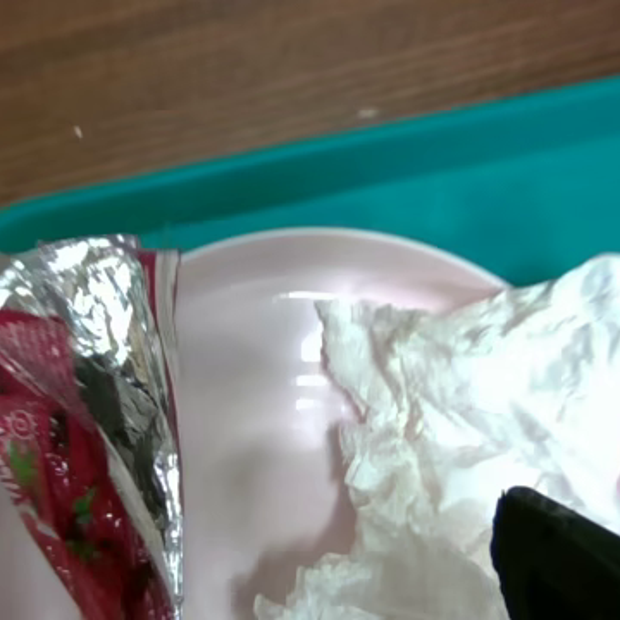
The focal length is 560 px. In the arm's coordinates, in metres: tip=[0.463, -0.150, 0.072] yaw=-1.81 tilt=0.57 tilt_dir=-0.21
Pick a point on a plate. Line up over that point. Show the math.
Plate: at (262, 414)
Spot straight below the gripper: (232, 456)
Error right in the image ≈ 0.008 m
Error up in the image ≈ 0.012 m
Image right, in the arm's axes = (cos(yaw), sin(yaw)) = (cos(-1.81), sin(-1.81)) = (-0.237, -0.972)
Image up, in the arm's axes = (-sin(yaw), cos(yaw)) = (0.972, -0.237)
Move = error right × image right + error up × image up = 0.008 × (-0.237, -0.972) + 0.012 × (0.972, -0.237) = (0.010, -0.011) m
Goal = tip + move = (0.463, -0.150) + (0.010, -0.011) = (0.473, -0.161) m
Distance to move = √(0.010² + (-0.011)²) = 0.015 m
Lined up before moving (within 0.02 m)? 0.015 < 0.02, so yes
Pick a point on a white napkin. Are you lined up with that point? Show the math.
White napkin: at (489, 386)
Spot straight below the gripper: (232, 456)
Error right in the image ≈ 0.064 m
Error up in the image ≈ 0.021 m
Image right, in the arm's axes = (cos(yaw), sin(yaw)) = (cos(-1.81), sin(-1.81)) = (-0.237, -0.972)
Image up, in the arm's axes = (-sin(yaw), cos(yaw)) = (0.972, -0.237)
Move = error right × image right + error up × image up = 0.064 × (-0.237, -0.972) + 0.021 × (0.972, -0.237) = (0.005, -0.067) m
Goal = tip + move = (0.463, -0.150) + (0.005, -0.067) = (0.468, -0.217) m
Distance to move = √(0.005² + (-0.067)²) = 0.067 m
Lined up (within 0.02 m)? 0.067 ≥ 0.02, so no
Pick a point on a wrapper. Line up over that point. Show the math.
Wrapper: at (49, 317)
Spot straight below the gripper: (232, 456)
Error right in the image ≈ -0.040 m
Error up in the image ≈ 0.036 m
Image right, in the arm's axes = (cos(yaw), sin(yaw)) = (cos(-1.81), sin(-1.81)) = (-0.237, -0.972)
Image up, in the arm's axes = (-sin(yaw), cos(yaw)) = (0.972, -0.237)
Move = error right × image right + error up × image up = -0.040 × (-0.237, -0.972) + 0.036 × (0.972, -0.237) = (0.044, 0.030) m
Goal = tip + move = (0.463, -0.150) + (0.044, 0.030) = (0.507, -0.120) m
Distance to move = √(0.044² + 0.030²) = 0.053 m
Lined up before moving (within 0.02 m)? 0.053 ≥ 0.02, so no
